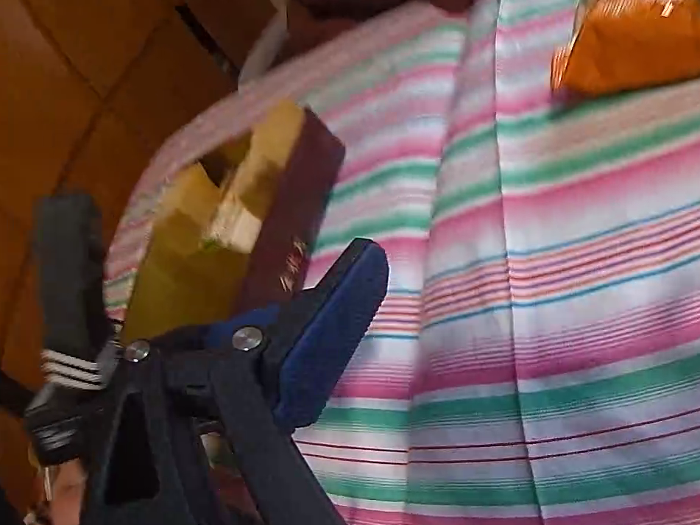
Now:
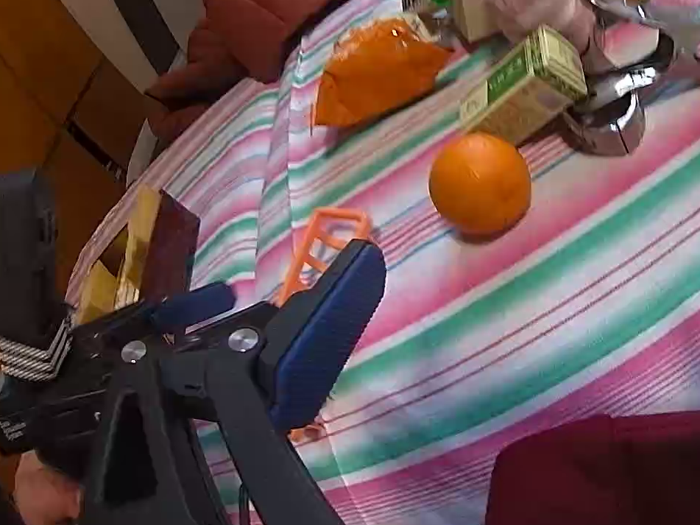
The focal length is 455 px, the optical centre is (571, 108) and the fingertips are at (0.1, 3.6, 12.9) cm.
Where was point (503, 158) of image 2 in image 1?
out of view
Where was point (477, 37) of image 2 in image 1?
out of view
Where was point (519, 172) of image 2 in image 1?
out of view
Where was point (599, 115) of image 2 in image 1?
out of view
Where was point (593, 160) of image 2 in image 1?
out of view
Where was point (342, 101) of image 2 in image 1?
[597, 64]
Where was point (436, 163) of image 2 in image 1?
out of view
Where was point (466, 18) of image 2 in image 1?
out of view
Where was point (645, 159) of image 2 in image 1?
out of view
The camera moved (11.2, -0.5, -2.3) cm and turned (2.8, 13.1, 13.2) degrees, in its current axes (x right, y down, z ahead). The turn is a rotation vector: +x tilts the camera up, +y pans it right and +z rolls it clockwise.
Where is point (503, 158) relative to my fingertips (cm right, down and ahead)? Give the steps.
Same point in image 1: out of view, so can't triangulate
Depth by eye ≈ 21.3 cm
Right of the camera = (x - centre x) * depth / focal length = (503 - 571) * 21.3 / 455 = -3.2 cm
Down from the camera = (y - centre y) * depth / focal length = (158 - 108) * 21.3 / 455 = 2.3 cm
From the fingertips = (right, down, depth) - fingertips = (-3.2, 2.3, 21.3) - (0.1, 3.6, 12.9) = (-3.3, -1.3, 8.4) cm
Is that point where the fingertips would close? no
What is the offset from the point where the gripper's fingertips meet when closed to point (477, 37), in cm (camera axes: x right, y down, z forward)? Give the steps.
Same point in image 1: out of view, so can't triangulate
Depth by eye ≈ 32.3 cm
Right of the camera = (x - centre x) * depth / focal length = (477 - 571) * 32.3 / 455 = -6.7 cm
Down from the camera = (y - centre y) * depth / focal length = (37 - 108) * 32.3 / 455 = -5.0 cm
From the fingertips = (right, down, depth) - fingertips = (-6.7, -5.0, 32.3) - (0.1, 3.6, 12.9) = (-6.8, -8.6, 19.4) cm
Is that point where the fingertips would close? no
